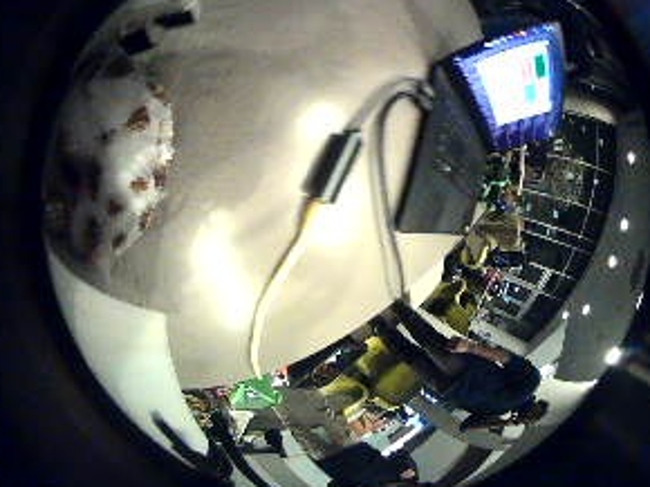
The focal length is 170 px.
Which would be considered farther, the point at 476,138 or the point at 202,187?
the point at 476,138

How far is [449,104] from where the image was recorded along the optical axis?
5.72 inches

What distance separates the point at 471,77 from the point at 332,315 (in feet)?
1.334

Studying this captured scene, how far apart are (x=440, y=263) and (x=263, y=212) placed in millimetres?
1574

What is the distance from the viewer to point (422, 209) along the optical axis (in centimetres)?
20.2

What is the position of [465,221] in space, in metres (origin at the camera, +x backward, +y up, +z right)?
(-0.327, 0.037, 0.345)

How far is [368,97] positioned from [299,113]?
0.250ft

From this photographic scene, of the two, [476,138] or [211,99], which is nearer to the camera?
[211,99]

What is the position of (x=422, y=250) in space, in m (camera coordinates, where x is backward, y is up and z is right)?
(-0.281, -0.019, 0.178)

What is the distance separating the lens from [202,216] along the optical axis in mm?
107

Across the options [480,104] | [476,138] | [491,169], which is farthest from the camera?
[491,169]

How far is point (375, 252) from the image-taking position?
0.211m

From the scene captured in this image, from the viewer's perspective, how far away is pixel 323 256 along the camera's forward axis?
174 mm

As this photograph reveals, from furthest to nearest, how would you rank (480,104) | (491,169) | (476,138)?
(491,169), (476,138), (480,104)

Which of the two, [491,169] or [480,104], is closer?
[480,104]

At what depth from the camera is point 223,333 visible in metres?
0.156

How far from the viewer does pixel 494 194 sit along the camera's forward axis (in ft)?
1.108

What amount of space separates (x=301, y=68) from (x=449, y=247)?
46.6 centimetres

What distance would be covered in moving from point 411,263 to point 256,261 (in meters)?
0.249

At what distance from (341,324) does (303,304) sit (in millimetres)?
87

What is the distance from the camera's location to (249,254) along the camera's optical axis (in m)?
0.136

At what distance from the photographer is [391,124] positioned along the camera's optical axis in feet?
0.464

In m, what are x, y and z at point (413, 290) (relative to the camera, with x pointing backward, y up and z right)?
(-1.175, -0.386, 0.653)
